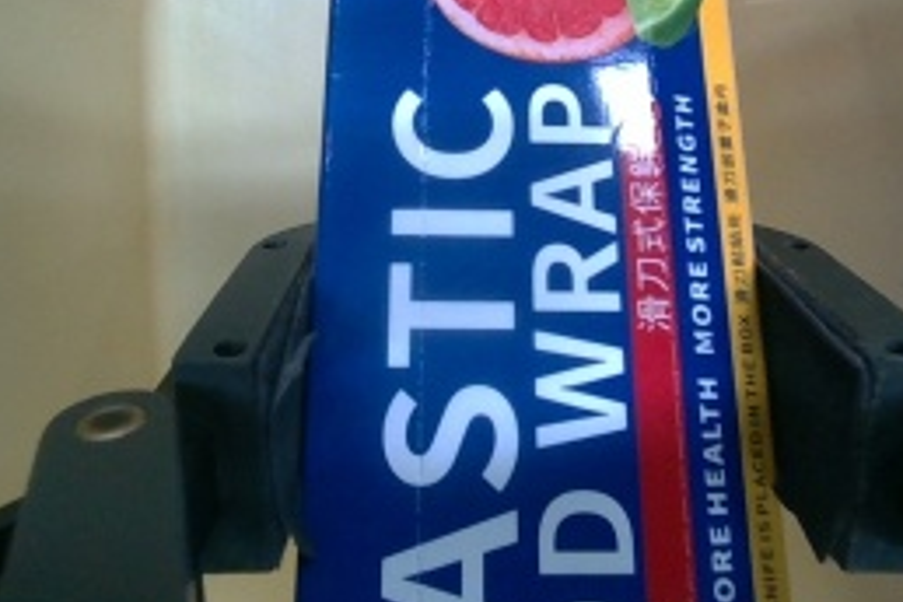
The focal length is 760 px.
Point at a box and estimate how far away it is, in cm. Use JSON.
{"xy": [547, 516], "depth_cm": 8.0}
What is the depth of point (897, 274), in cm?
11.5
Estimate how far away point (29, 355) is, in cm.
15.7
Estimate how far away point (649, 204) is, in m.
0.09
